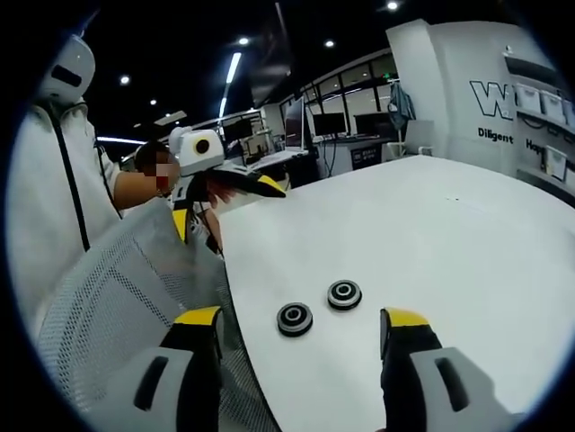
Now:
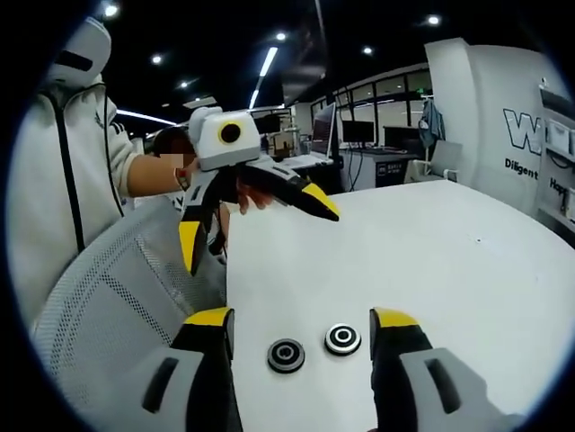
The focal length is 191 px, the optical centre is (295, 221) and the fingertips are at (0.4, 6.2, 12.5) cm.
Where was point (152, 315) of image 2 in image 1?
[157, 306]
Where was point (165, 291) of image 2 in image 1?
[168, 282]
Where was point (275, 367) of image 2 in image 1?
[285, 330]
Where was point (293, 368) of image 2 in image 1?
[302, 329]
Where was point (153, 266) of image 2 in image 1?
[155, 260]
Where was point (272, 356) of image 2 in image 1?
[281, 320]
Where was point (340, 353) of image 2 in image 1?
[343, 306]
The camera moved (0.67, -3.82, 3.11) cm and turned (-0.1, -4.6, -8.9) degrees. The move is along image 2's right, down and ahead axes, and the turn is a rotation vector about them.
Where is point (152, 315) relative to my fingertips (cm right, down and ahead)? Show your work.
In image 1: (157, 306)
Lens distortion: too large to triangulate
Depth ≈ 15.7 cm
Right of the camera ≈ -16.9 cm
Down from the camera ≈ 11.2 cm
From the fingertips = (right, down, depth) - fingertips = (-16.9, 11.2, 15.7) - (0.4, 6.2, 12.5) = (-17.3, 5.0, 3.2) cm
Between the fingers? no
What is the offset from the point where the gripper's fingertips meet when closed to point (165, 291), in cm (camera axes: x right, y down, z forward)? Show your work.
In image 1: (168, 282)
Lens distortion: too large to triangulate
Depth ≈ 19.8 cm
Right of the camera ≈ -17.2 cm
Down from the camera ≈ 9.3 cm
From the fingertips = (right, down, depth) - fingertips = (-17.2, 9.3, 19.8) - (0.4, 6.2, 12.5) = (-17.6, 3.1, 7.3) cm
Between the fingers? no
